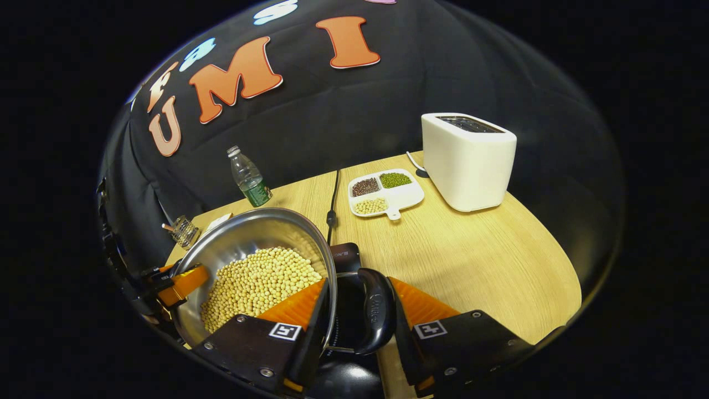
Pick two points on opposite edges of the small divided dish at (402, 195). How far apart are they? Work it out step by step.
Physical size ≈ 15.3 cm
Edges: (349, 201), (422, 190)
Apparent size = √((422 − 349)² + (201 − 190)²) = 74 px
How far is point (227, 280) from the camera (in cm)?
18.0
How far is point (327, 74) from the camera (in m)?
0.40
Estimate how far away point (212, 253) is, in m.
0.19
